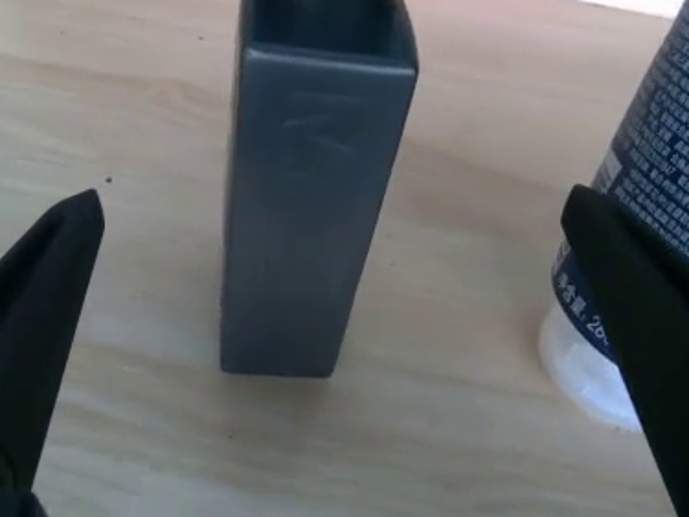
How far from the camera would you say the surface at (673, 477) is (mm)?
91 millimetres
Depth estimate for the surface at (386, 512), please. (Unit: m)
0.153 metres
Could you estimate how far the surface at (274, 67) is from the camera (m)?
0.103 metres
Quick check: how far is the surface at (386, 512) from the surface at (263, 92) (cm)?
10.7 centimetres
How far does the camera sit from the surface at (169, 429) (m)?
0.157 metres
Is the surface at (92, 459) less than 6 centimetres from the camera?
no
